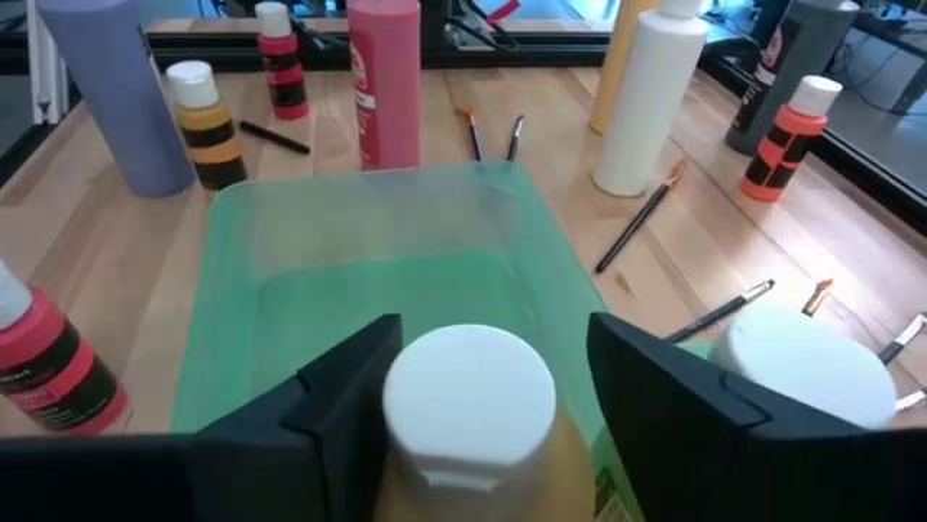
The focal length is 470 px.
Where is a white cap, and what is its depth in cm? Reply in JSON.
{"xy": [191, 79], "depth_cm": 30.2}
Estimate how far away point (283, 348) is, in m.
0.270
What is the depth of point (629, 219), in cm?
37.6
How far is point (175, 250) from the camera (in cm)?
32.3
